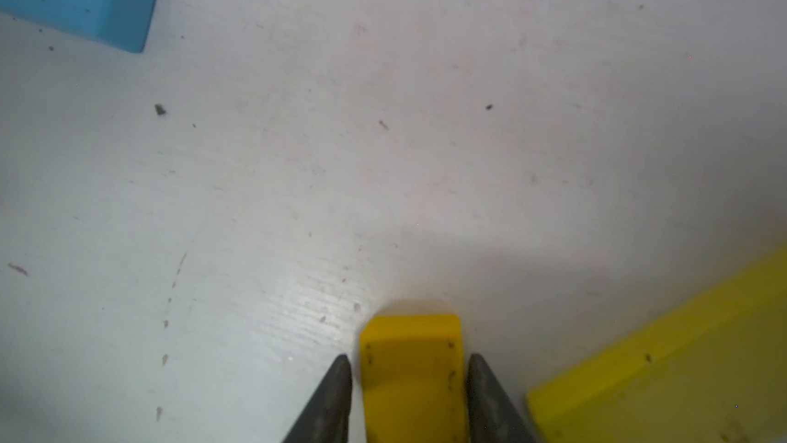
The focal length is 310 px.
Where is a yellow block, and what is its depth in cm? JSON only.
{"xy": [412, 399], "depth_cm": 8.1}
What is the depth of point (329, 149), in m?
0.099
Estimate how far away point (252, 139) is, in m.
0.102
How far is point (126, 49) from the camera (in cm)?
10.4
